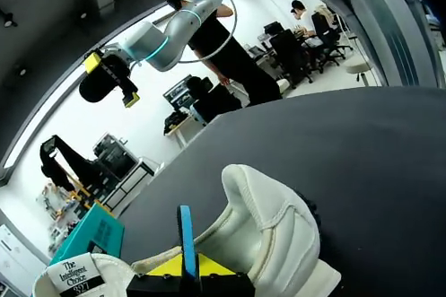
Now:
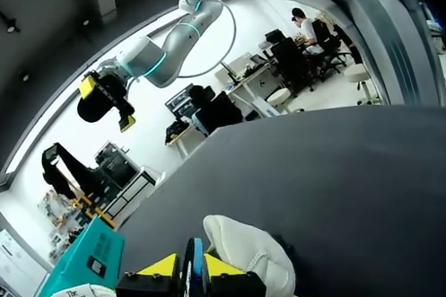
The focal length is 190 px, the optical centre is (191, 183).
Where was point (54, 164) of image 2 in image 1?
[52, 157]
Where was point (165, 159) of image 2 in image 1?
[164, 149]
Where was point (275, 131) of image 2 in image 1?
[277, 113]
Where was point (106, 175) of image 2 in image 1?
[104, 167]
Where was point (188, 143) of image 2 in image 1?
[187, 133]
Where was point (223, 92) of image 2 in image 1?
[220, 84]
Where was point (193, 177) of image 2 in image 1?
[194, 161]
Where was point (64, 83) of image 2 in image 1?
[62, 75]
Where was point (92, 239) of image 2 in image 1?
[92, 224]
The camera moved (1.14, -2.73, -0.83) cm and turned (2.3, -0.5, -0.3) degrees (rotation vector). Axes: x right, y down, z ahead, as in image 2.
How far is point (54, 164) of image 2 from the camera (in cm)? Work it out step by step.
Same point in image 1: (52, 157)
Lens distortion: too large to triangulate
Estimated depth ≈ 193.3 cm
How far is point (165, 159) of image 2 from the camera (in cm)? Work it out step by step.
Same point in image 1: (164, 149)
Lens distortion: small
With the camera's turn undone = (164, 149) rotated by (-2.3, 0.5, 0.3) degrees = (166, 157)
Shift in y = 157 - 159 = -2 px, too small to triangulate
Estimated depth ≈ 306.8 cm
